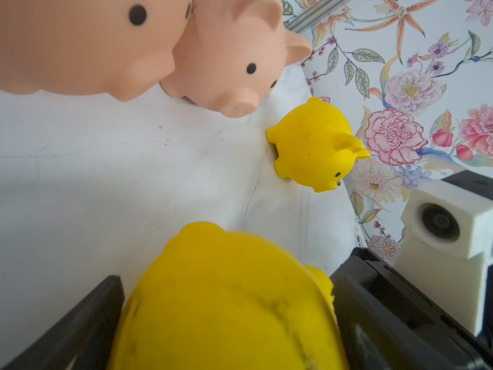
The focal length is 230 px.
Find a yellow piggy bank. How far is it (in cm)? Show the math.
Location: (319, 148)
Endpoints: (287, 113), (337, 182)
Span in the image = √((337 - 287)² + (182 - 113)²) = 85 px
Actual span ≈ 10.7 cm
Distance = focal length · actual span / span in the image = 230 · 10.7 / 85 = 29.0 cm
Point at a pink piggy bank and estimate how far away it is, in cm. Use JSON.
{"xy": [64, 26], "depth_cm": 7.5}
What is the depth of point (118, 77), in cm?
10.0
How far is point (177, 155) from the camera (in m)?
0.186
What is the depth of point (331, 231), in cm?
43.5
